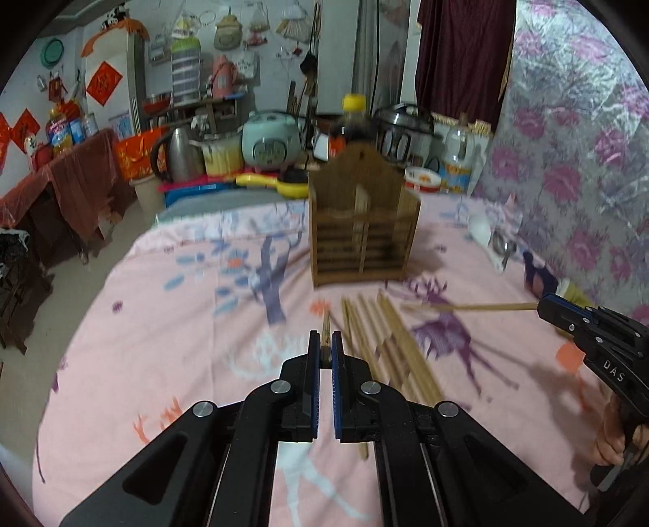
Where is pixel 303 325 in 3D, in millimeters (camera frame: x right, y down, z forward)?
(-28, 61, 305)

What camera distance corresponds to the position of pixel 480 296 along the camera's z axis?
0.348 metres

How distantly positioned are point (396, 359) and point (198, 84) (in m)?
2.208

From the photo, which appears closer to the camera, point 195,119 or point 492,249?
point 492,249

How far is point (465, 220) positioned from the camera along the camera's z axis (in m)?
0.573

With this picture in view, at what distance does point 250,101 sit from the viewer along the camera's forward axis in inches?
70.42

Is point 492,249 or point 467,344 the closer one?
point 467,344

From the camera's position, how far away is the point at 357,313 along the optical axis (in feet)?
1.062

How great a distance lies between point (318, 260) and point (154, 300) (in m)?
0.264

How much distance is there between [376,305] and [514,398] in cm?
23.1

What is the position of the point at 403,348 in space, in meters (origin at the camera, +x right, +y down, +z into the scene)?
(0.093, 0.087, 0.279)

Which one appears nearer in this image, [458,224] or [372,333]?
[372,333]

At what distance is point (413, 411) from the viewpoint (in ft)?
0.215

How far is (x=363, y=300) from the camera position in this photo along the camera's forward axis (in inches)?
13.63

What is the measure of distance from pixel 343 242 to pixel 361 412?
27.7 centimetres

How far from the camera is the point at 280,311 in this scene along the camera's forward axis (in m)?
0.320

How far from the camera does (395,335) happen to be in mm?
295

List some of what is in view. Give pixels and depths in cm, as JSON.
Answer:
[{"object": "wooden holder", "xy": [363, 235], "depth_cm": 32.7}, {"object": "pink cloth", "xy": [183, 324], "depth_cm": 28.9}, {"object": "loose chopsticks", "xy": [385, 345], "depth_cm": 28.4}]
